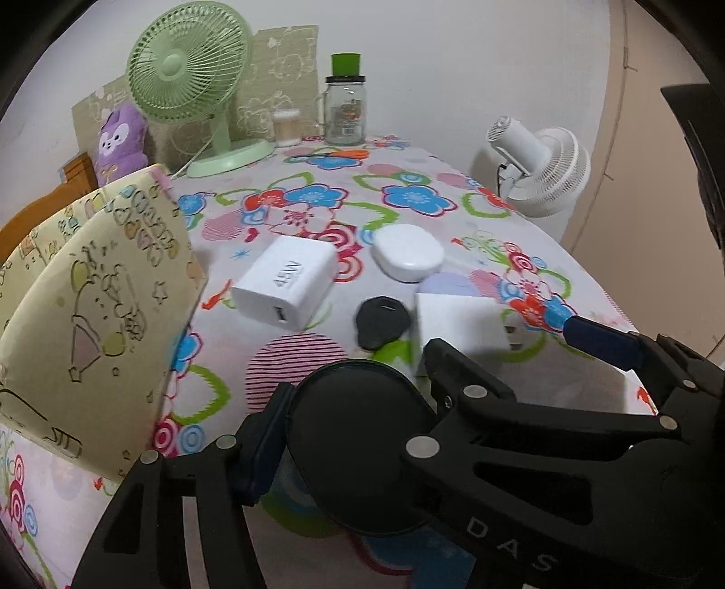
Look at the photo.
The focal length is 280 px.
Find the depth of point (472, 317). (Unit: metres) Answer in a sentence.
The camera is separated from point (472, 317) by 0.131 m.
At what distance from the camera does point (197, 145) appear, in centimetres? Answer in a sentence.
In this image, the depth of point (197, 145) is roughly 44.0 cm.
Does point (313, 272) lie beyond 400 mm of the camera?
No
